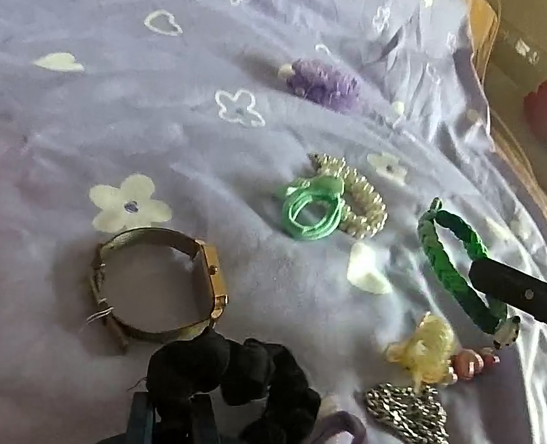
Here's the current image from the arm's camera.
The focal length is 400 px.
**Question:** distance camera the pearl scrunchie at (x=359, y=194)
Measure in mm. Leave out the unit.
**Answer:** 299

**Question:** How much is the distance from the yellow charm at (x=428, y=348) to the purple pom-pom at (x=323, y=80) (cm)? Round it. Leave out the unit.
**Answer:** 27

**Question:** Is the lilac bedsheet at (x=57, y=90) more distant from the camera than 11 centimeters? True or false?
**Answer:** true

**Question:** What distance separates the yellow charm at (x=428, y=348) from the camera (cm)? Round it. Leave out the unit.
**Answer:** 20

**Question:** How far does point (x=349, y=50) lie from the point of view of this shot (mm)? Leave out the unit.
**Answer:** 564

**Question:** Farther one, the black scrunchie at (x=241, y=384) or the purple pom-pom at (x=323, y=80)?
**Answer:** purple pom-pom

